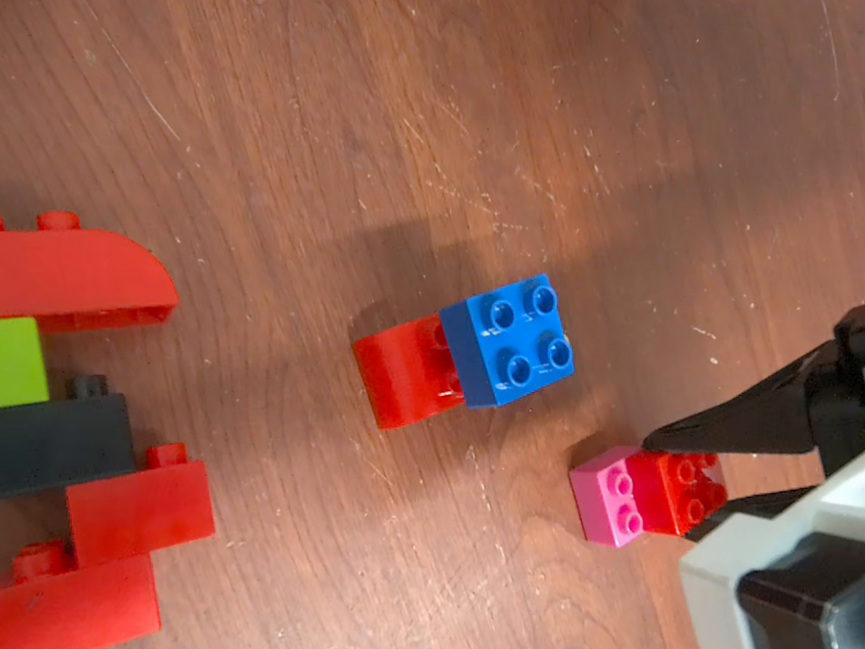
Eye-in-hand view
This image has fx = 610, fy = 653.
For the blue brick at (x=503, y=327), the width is 0.036 m.
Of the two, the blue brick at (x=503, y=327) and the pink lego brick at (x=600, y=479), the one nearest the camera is the blue brick.
